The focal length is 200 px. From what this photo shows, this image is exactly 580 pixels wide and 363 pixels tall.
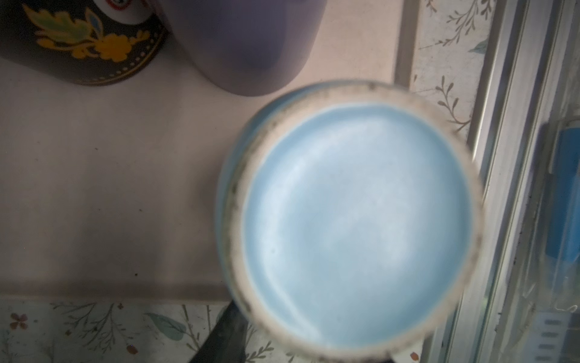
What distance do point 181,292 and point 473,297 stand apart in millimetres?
238

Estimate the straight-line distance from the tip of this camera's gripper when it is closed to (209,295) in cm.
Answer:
8.3

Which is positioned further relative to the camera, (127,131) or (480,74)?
(480,74)

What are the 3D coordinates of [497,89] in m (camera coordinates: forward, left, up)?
(0.158, -0.162, 0.067)

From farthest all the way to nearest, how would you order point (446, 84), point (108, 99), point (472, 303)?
1. point (472, 303)
2. point (446, 84)
3. point (108, 99)

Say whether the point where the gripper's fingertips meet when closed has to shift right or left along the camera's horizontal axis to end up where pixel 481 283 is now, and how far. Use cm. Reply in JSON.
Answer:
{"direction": "right", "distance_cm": 16.4}

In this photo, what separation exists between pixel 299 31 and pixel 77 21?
93mm

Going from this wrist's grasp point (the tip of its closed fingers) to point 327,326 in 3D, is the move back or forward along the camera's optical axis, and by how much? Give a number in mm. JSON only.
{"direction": "back", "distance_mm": 50}

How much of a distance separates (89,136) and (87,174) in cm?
2.3

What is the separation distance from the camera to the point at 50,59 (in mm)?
95

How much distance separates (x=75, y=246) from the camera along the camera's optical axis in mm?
136

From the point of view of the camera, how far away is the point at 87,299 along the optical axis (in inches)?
5.58

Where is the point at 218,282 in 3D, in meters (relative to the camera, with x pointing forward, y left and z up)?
(0.148, 0.052, -0.069)

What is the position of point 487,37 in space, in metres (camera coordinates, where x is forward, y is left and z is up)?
(0.152, -0.149, 0.101)

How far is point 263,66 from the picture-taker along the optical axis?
10.1 centimetres

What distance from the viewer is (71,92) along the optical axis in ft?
0.417

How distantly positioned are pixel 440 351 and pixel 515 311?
0.240ft

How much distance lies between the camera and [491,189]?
0.166 metres

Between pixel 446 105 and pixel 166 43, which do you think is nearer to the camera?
pixel 166 43

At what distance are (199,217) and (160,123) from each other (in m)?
0.064

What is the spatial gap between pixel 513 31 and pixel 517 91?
4.2cm

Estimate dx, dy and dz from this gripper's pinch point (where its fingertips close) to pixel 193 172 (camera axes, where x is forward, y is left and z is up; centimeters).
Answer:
(4.4, 6.6, 5.6)

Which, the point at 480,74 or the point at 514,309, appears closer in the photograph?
the point at 480,74

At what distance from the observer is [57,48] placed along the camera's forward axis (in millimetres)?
90

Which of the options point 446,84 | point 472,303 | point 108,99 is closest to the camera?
point 108,99

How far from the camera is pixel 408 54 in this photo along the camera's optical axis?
0.454 ft

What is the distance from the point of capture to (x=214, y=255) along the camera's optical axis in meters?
0.146
